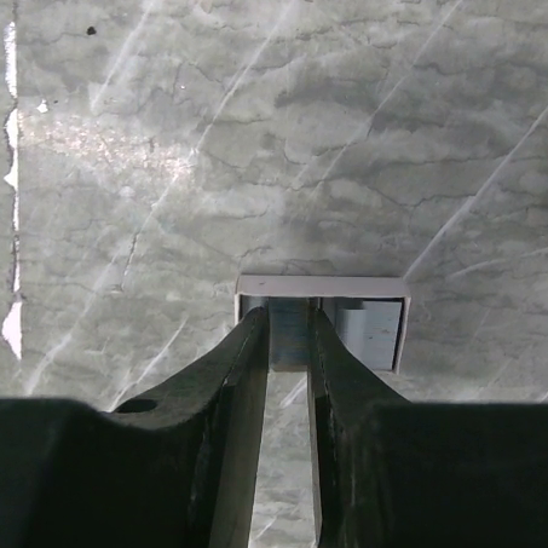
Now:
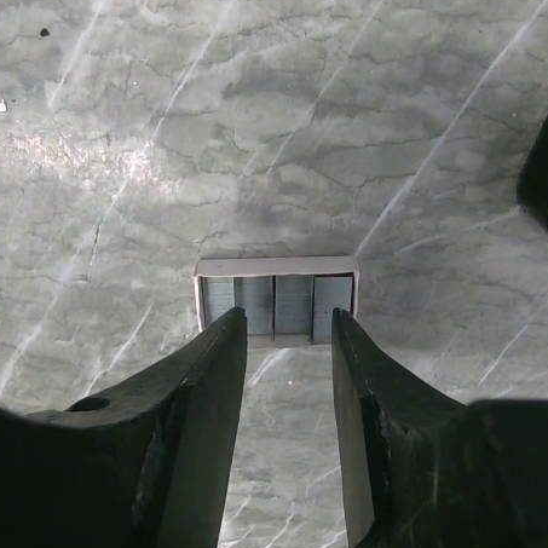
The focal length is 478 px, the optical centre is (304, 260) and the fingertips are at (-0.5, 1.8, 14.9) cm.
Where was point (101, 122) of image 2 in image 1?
[144, 127]
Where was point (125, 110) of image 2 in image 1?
[171, 115]
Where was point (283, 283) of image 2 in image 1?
[328, 305]
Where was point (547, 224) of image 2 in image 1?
out of view
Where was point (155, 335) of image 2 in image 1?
[188, 350]
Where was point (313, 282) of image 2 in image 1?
[361, 306]
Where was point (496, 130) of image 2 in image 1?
out of view
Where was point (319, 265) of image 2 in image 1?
[366, 286]
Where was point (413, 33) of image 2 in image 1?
[486, 43]
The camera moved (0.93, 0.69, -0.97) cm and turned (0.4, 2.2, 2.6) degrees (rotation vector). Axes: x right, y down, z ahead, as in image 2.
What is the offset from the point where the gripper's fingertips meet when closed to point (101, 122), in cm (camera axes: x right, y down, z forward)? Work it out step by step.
Match in image 1: (144, 127)
Lens distortion: small, but there's too little parallax to triangulate reliably
Depth ≈ 14.3 cm
Right of the camera = (x - centre x) · depth / focal length = (101 - 304) · 14.3 / 478 = -6.1 cm
Down from the camera = (y - centre y) · depth / focal length = (122 - 260) · 14.3 / 478 = -4.1 cm
Offset = (right, down, depth) - fingertips = (-6.1, -4.1, 14.3) - (-0.5, 1.8, 14.9) = (-5.6, -5.9, -0.6) cm
Between the fingers? no
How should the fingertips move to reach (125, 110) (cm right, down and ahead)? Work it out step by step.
Match in image 1: (171, 115)
Lens distortion: small
Corrected for the turn = (171, 115) rotated by (-0.4, -2.2, -2.6) degrees = (145, 124)
Disparity in x = 145 - 125 = 20 px
Pixels from centre = 145 - 304 = -159 px
Depth = (focal length · move right - pixels from centre · move ahead) / disparity = (478 · 0.93 - (-159) · (-0.97)) / 20 = (444.54 - 154.23) / 20 = 290.31 / 20 = 14.5 cm
Right of the camera = (x - centre x) · depth / focal length = (125 - 304) · 14.5 / 478 = -5.4 cm
Down from the camera = (y - centre y) · depth / focal length = (110 - 260) · 14.5 / 478 = -4.6 cm
Offset = (right, down, depth) - fingertips = (-5.4, -4.6, 14.5) - (-0.5, 1.8, 14.9) = (-4.9, -6.4, -0.4) cm
Between the fingers? no
